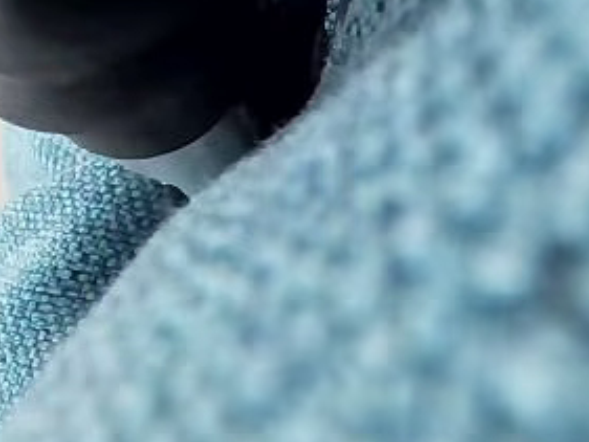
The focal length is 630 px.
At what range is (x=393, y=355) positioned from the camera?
31 mm

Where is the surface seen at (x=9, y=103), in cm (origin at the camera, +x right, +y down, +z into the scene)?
(-2.9, -1.2, 6.9)

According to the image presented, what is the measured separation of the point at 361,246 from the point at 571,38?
0.01m

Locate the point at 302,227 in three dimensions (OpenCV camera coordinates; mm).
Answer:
(1, 0, 37)

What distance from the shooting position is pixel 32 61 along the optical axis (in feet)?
0.20

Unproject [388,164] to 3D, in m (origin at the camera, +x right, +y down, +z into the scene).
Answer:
(0.005, -0.003, 0.035)

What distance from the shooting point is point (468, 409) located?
0.095 feet

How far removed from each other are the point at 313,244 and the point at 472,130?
0.036 ft

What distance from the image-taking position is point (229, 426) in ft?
0.11

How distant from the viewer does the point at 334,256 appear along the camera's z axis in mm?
35

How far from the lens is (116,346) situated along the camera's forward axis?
0.04m

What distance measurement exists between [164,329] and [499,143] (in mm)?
23

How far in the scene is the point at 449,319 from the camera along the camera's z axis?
0.098ft

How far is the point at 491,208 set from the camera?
1.17 inches

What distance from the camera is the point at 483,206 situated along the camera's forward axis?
0.099ft
